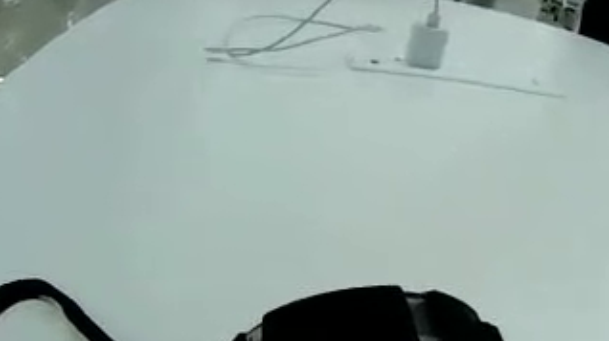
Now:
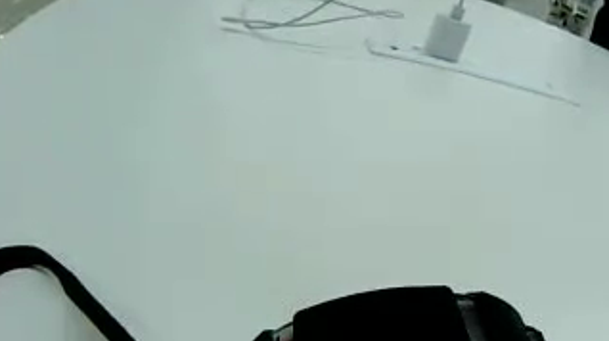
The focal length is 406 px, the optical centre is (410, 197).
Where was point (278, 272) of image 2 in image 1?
[265, 288]
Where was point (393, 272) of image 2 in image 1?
[376, 281]
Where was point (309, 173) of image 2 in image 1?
[293, 191]
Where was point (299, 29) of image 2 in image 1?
[280, 52]
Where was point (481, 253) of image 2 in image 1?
[465, 255]
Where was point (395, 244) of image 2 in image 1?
[378, 253]
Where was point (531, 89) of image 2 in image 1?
[516, 88]
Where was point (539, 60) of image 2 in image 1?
[524, 58]
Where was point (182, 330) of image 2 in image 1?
out of view
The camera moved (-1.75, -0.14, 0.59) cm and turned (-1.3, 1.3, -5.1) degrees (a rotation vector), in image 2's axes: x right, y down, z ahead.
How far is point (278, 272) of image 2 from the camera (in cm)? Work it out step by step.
In image 1: (265, 288)
Lens distortion: too large to triangulate
Depth ≈ 18.1 cm
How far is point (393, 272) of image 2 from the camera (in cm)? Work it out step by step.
In image 1: (376, 281)
Lens distortion: small
Without the rotation = (376, 281) rotated by (1.3, -1.3, 5.1) degrees = (360, 268)
Shift in x = 360 − 393 = -33 px
Pixels from centre = 360 − 410 = -50 px
Depth = (focal length × move right − pixels from centre × move ahead) ÷ shift = (406 × (-1.75) − (-50) × 0.59) ÷ (-33) = (-710.5 − (-29.5)) ÷ (-33) = -681 ÷ (-33) = 20.6 cm
